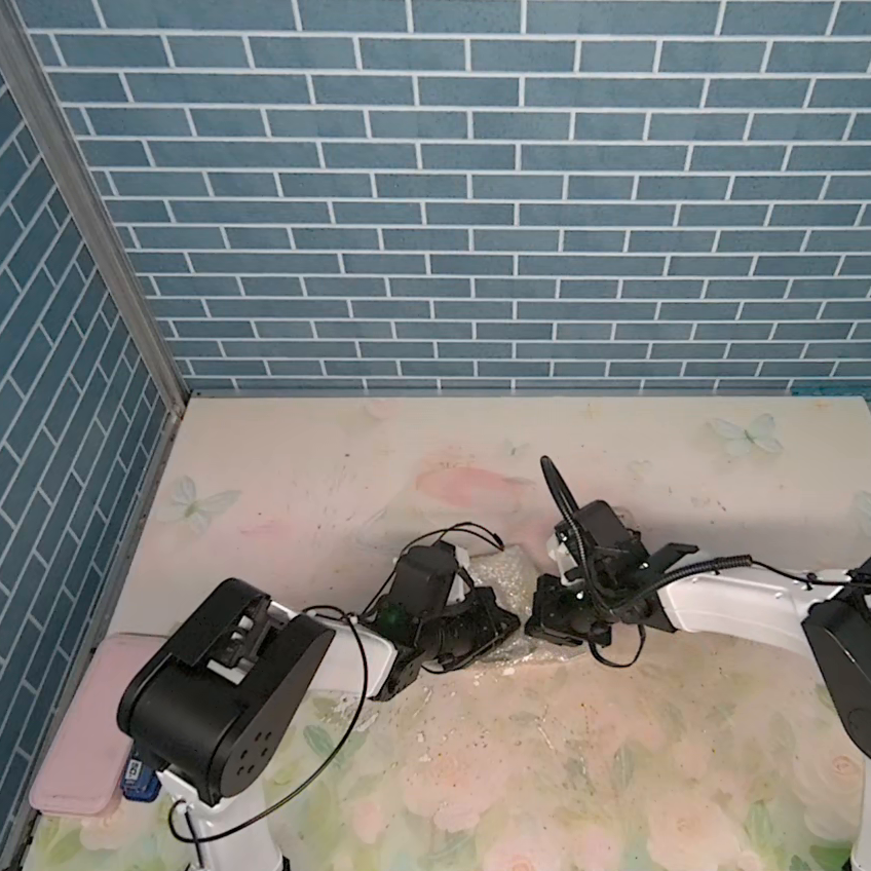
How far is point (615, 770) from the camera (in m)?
0.859
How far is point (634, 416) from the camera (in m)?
1.219
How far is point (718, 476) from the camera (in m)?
1.146
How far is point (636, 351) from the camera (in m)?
1.210
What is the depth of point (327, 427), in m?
1.209
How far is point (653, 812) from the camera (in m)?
0.830
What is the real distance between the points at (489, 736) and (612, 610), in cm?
27.1
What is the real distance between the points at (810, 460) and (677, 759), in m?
0.530
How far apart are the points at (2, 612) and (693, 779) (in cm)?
79.4
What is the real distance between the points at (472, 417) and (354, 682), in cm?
61.4
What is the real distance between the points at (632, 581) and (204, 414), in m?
0.810
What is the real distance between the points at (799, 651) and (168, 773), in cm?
46.2
